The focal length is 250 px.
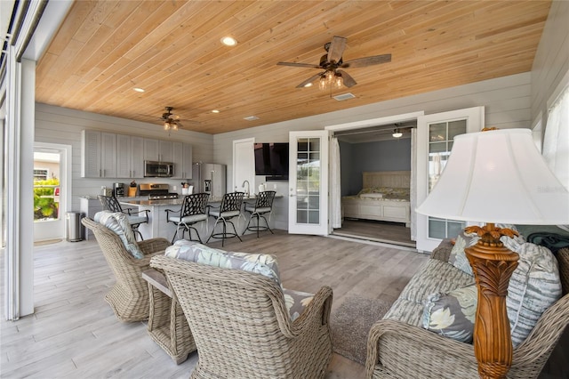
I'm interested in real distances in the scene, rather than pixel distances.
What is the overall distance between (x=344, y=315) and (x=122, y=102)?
532 cm

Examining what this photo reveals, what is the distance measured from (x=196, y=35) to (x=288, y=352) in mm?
2925

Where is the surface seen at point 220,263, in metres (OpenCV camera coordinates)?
(-0.29, 0.33, 1.12)

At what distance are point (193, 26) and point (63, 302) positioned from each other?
119 inches

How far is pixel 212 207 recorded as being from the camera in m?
4.98

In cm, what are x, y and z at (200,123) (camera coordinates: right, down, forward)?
(-216, -170, 650)

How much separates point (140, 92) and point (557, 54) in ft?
17.3

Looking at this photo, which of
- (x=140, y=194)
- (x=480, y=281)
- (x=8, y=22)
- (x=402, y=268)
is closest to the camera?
(x=480, y=281)

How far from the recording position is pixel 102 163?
5.61 m

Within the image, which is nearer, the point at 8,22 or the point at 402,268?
the point at 8,22

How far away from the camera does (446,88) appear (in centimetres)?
414

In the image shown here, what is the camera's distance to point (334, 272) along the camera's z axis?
3381 mm

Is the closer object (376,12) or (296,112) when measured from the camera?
(376,12)

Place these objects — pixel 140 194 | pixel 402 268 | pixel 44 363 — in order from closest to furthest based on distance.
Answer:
pixel 44 363 < pixel 402 268 < pixel 140 194

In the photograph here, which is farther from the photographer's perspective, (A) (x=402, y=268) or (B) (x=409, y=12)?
(A) (x=402, y=268)

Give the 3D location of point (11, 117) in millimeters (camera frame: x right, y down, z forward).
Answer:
(-2349, -615, 2174)

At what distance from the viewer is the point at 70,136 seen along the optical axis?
5.41 m

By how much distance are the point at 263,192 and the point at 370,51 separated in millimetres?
3467

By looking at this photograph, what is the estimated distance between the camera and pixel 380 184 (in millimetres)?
8367

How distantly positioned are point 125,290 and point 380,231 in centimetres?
541

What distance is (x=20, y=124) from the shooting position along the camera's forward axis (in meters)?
2.21

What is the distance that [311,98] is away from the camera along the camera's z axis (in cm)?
463

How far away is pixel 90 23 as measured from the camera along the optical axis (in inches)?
97.6
